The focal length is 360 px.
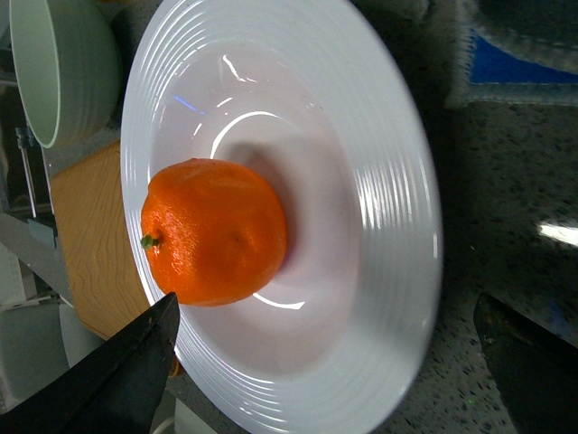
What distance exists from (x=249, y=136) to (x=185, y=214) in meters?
0.060

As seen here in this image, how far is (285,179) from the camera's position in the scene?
0.174m

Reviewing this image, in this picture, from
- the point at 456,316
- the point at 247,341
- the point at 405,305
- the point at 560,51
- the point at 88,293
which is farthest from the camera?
the point at 88,293

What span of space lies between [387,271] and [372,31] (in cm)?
7.2

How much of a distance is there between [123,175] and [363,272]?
18.8 centimetres

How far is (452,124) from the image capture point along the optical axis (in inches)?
4.81

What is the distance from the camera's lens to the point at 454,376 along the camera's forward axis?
137 millimetres

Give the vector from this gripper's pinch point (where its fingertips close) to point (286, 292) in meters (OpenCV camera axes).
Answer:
(-0.009, 0.015, 0.087)

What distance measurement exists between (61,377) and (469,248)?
4.83 inches

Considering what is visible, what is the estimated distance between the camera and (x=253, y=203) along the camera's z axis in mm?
159

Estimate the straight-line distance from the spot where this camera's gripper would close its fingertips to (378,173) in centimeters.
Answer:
4.3

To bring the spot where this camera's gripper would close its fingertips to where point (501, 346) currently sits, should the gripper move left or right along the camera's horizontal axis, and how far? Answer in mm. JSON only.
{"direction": "right", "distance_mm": 45}

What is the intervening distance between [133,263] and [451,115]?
27.8cm

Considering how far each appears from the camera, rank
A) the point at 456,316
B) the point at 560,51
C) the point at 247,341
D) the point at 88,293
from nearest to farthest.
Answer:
the point at 560,51
the point at 456,316
the point at 247,341
the point at 88,293

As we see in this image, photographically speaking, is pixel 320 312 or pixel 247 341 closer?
pixel 320 312

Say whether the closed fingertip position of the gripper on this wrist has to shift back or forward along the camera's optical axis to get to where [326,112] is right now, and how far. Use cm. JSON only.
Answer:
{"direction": "forward", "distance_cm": 2.2}

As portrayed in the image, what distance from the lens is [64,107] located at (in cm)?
25.0

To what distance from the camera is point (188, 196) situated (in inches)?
5.87

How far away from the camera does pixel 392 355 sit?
0.381ft

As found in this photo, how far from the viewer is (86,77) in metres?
0.252

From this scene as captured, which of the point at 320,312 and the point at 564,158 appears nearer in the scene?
the point at 564,158

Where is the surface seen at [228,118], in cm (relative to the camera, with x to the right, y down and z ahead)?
(-3.2, -5.4, 18.9)

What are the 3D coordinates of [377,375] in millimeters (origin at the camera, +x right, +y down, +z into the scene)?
(30, 52, 122)

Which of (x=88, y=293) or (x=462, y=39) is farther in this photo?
(x=88, y=293)

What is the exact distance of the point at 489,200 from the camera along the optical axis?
0.118m

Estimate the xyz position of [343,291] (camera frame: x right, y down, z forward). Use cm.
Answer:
(2.3, 3.0, 15.2)

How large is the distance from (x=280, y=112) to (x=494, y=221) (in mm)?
99
